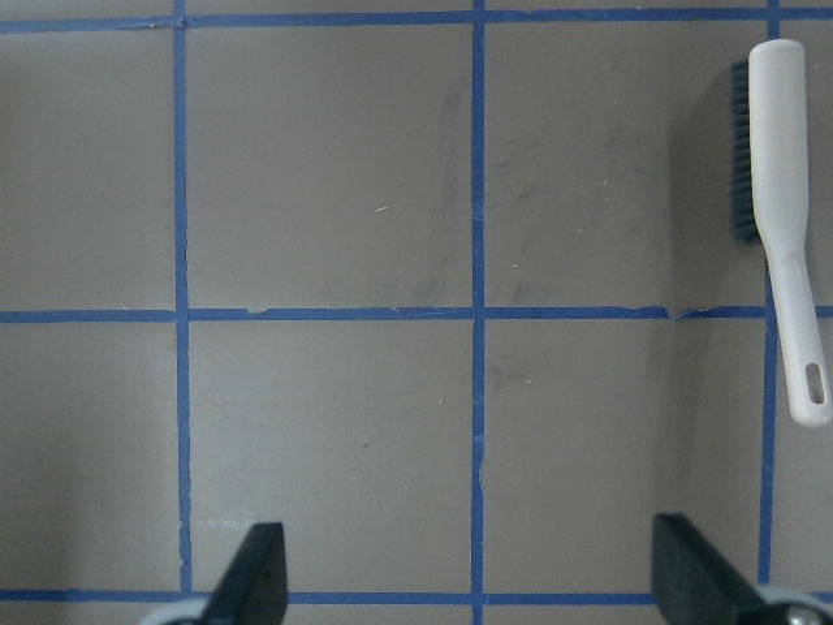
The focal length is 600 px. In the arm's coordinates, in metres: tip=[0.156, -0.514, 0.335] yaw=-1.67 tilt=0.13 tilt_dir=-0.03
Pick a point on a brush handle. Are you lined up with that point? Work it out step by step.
Brush handle: pixel (776, 61)
Where the gripper would land: (441, 394)
Offset right in the picture ≈ 0.242 m
Offset up in the picture ≈ 0.241 m
Picture right, in the arm's axes = (cos(yaw), sin(yaw)) = (cos(-1.67), sin(-1.67)) = (-0.099, -0.995)
Picture up, in the arm's axes = (-sin(yaw), cos(yaw)) = (0.995, -0.099)
Move = offset right · picture right + offset up · picture up = 0.242 · (-0.099, -0.995) + 0.241 · (0.995, -0.099) = (0.216, -0.265) m
New position = tip + move = (0.156, -0.514) + (0.216, -0.265) = (0.372, -0.779) m
Length of the move = √(0.216² + (-0.265)²) = 0.342 m
Lined up (within 0.02 m)? 0.342 ≥ 0.02, so no
